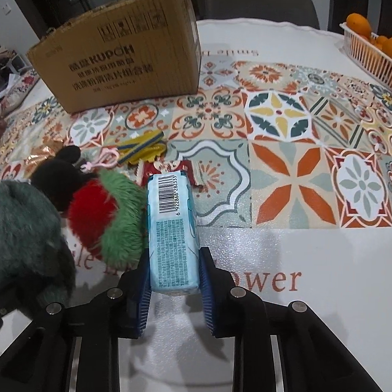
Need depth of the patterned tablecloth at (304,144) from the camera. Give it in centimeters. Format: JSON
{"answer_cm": 19.3}
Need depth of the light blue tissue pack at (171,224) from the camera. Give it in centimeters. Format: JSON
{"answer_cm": 11.1}
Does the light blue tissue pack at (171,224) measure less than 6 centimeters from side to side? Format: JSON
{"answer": true}
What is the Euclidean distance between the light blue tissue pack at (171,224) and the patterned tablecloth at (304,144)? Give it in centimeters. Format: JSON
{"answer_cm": 18.7}
